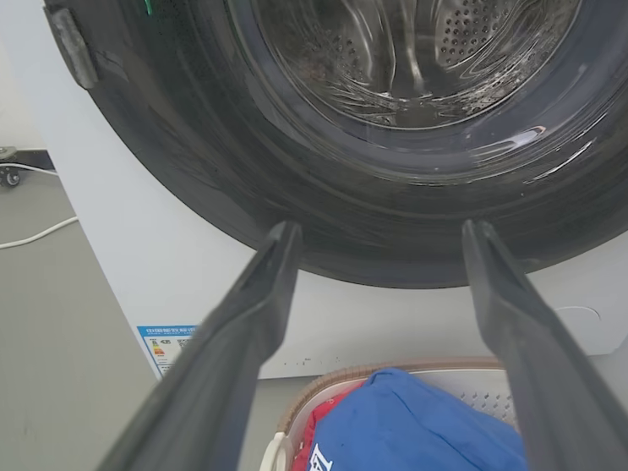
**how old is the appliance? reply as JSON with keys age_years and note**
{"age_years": null, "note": "can't tell the age from a photo"}

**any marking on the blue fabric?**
Yes, there's some white lettering on it, partly cut off at the bottom of the frame.

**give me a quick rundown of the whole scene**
A white front-loading washing machine with a big dark round door fills most of the view, and its metal drum shows through the glass. Below it is a light-coloured basket with blue and red fabric in it. Two grey gripper fingers reach in from the bottom, and a white cable runs along the grey floor on the left.

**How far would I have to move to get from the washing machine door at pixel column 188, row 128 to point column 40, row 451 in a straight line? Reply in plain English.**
About 18.7 inches, straight-line.

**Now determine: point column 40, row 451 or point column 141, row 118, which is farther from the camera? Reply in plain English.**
Point column 40, row 451, it's more distant.

